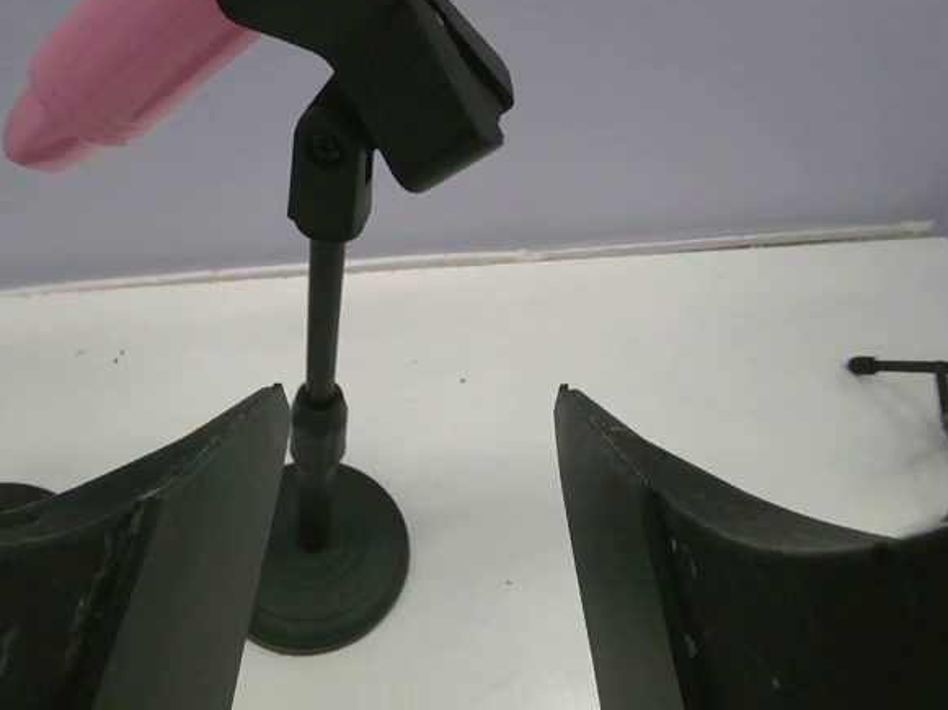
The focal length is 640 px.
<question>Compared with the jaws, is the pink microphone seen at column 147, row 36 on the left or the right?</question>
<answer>Confirmed: left.</answer>
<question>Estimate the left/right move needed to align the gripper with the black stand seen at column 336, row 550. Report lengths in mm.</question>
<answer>It comes to 55 millimeters to the left.</answer>
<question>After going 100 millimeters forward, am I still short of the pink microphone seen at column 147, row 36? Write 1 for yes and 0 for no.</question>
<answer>0</answer>
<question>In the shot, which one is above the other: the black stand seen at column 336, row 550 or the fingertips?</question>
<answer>In the shot, the fingertips are above the black stand seen at column 336, row 550.</answer>
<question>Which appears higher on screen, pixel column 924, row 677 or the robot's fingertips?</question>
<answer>In the image, the robot's fingertips appear higher than pixel column 924, row 677.</answer>
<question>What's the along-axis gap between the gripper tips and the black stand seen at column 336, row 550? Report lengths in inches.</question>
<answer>Looks like 1.9 inches.</answer>
